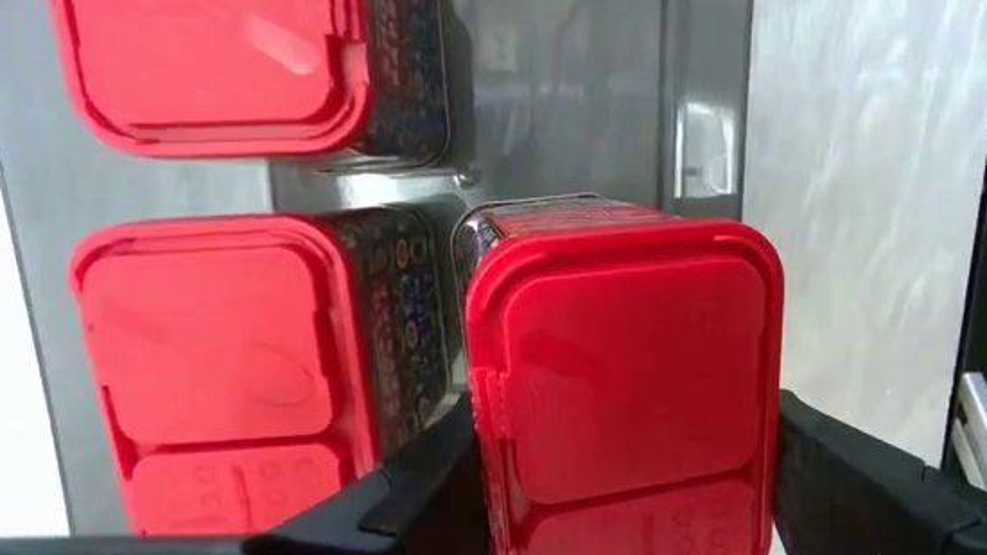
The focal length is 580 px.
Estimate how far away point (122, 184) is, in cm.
17.2
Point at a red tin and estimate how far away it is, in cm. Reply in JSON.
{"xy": [620, 424], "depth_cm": 8.4}
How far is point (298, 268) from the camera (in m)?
0.098
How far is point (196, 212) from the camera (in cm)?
17.5
